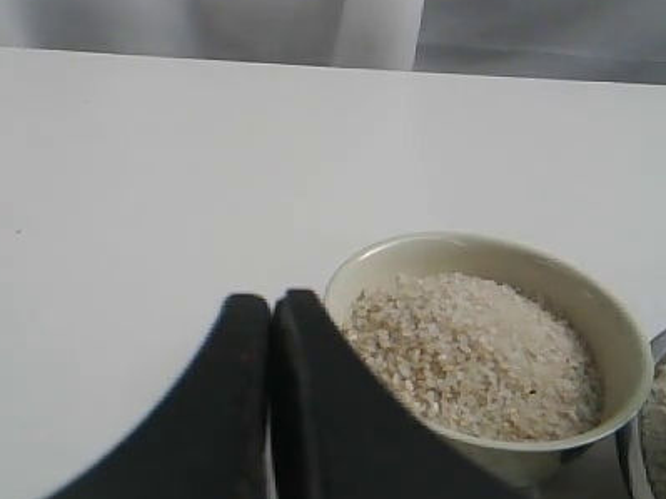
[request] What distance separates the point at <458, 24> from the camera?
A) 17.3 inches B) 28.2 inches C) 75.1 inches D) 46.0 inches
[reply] B
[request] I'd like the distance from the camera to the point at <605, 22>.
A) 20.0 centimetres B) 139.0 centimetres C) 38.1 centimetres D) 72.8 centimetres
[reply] D
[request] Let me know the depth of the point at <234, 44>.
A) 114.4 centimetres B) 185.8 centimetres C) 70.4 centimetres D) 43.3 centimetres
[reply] C
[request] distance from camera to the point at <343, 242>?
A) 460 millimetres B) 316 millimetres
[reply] A
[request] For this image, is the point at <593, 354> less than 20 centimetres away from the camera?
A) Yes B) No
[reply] B
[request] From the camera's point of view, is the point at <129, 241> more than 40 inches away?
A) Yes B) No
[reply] B
